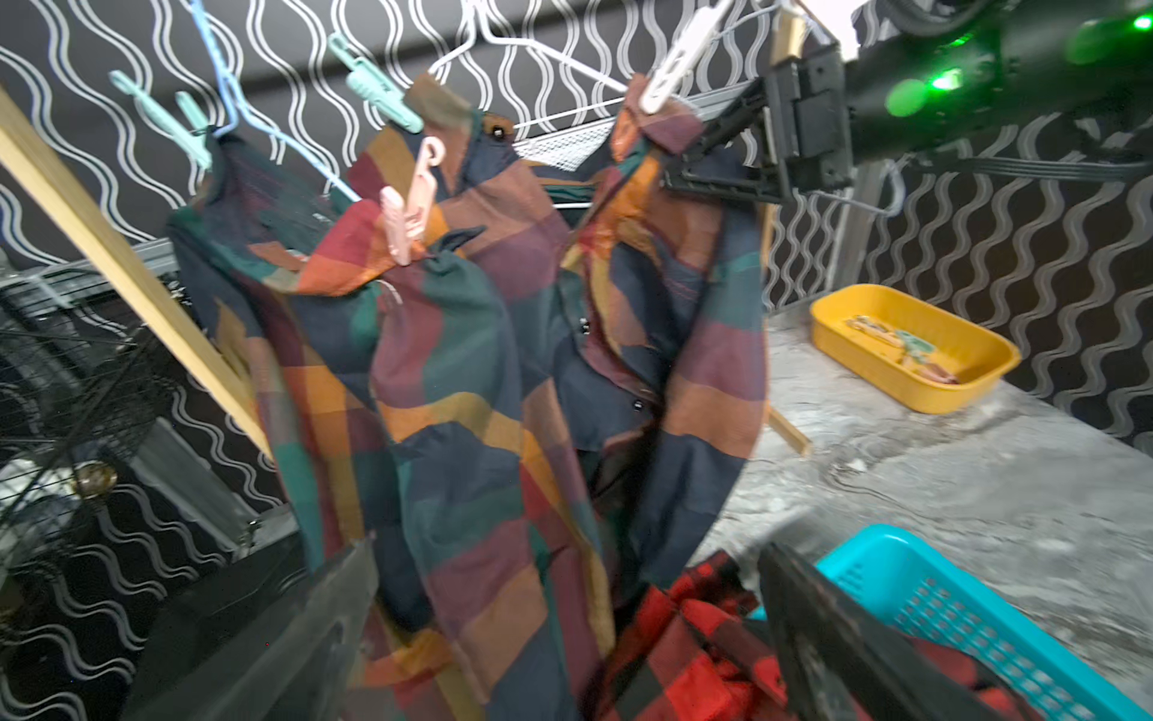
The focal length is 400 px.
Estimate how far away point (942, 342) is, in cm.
64.7
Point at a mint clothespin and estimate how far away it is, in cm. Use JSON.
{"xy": [370, 83], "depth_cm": 29.6}
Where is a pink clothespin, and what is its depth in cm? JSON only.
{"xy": [406, 216], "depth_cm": 23.0}
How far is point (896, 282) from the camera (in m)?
0.767
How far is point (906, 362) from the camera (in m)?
0.650
